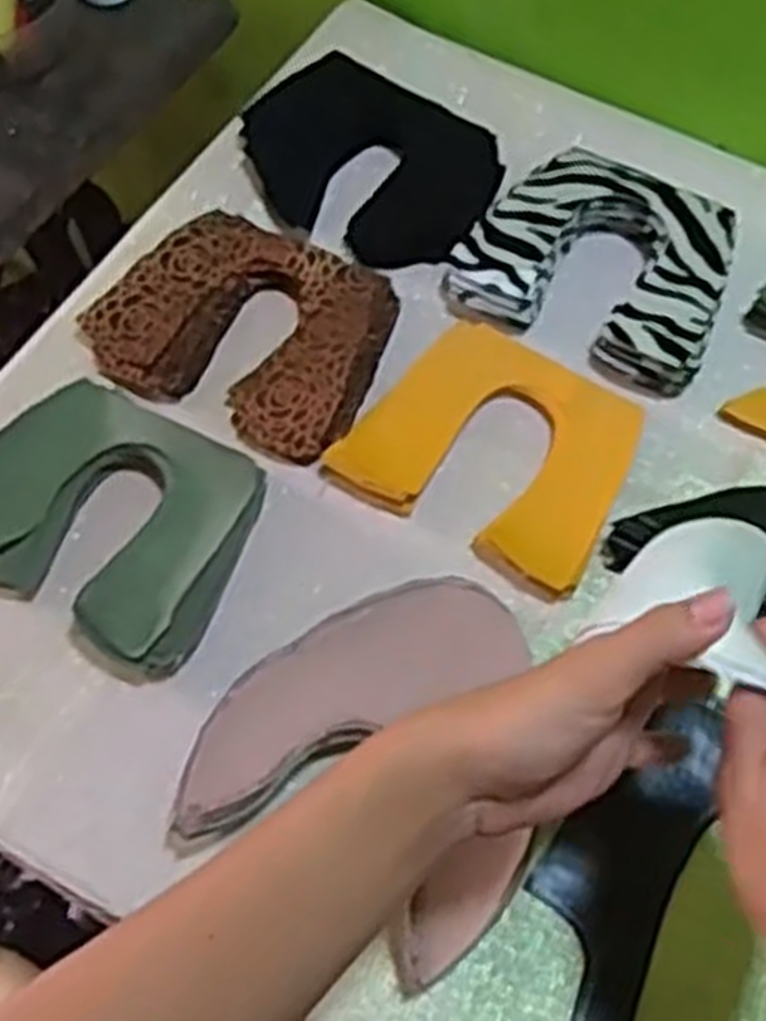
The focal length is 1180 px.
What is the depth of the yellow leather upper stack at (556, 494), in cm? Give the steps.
Edges: (325, 451), (578, 585)
Real size ≈ 16.3 cm
Size in pixels = √((578 − 325)² + (585 − 451)²) = 286 px
Distance = focal length × real size / size in pixels = 1180 × 16.3 / 286 = 67.3 cm
